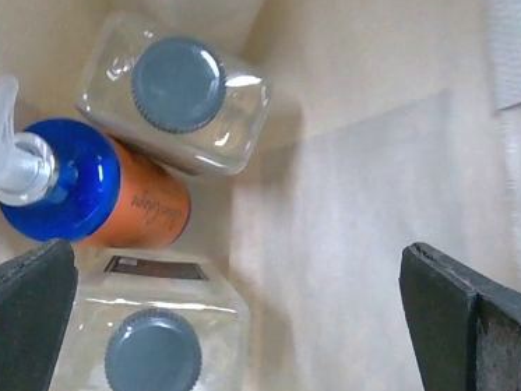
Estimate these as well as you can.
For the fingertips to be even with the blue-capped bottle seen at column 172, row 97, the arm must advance 71 mm.
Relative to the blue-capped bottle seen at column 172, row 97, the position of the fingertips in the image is lower.
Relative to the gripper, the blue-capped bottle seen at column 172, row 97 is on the left.
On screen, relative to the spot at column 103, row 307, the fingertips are higher.
